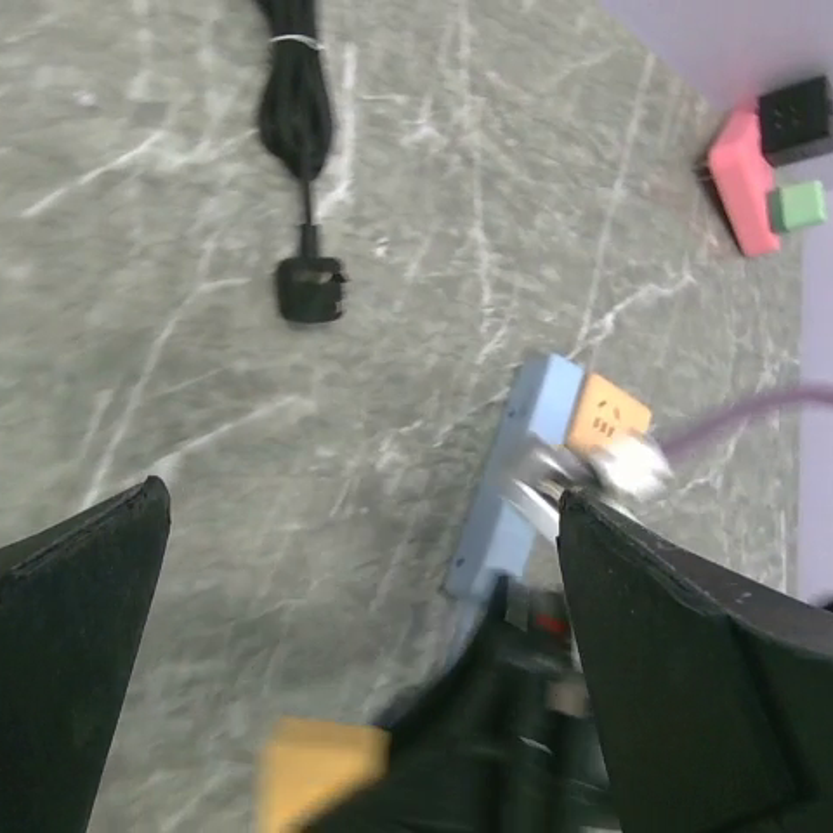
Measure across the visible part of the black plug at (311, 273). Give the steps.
Actual size ≈ 5.4 cm
Endpoints: (311, 226), (311, 323)
Size in pixels = 323 − 226 = 97 px
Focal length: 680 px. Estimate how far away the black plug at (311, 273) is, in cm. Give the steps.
Depth = focal length × actual size ÷ size in pixels = 680 × 5.4 ÷ 97 = 37.9 cm
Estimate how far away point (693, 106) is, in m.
0.663
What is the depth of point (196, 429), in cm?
34.3
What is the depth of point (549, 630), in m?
0.226
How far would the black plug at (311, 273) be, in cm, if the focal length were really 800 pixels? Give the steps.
Depth = focal length × actual size ÷ size in pixels = 800 × 5.4 ÷ 97 = 44.5 cm
